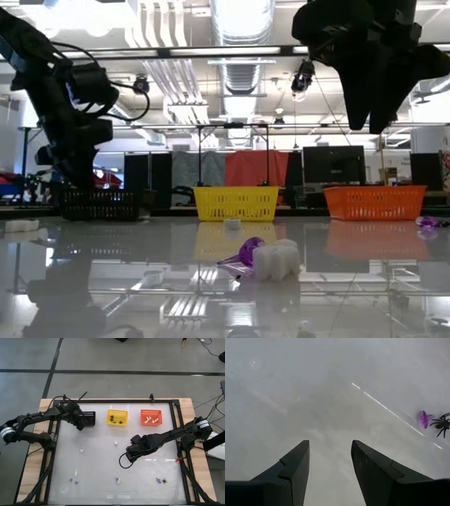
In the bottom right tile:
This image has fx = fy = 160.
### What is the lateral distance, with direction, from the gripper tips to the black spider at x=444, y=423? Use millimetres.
156 mm to the right

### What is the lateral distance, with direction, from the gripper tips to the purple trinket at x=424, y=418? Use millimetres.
128 mm to the right

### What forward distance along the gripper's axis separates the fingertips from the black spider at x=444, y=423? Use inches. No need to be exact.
4 in

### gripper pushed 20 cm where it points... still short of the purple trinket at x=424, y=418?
nope

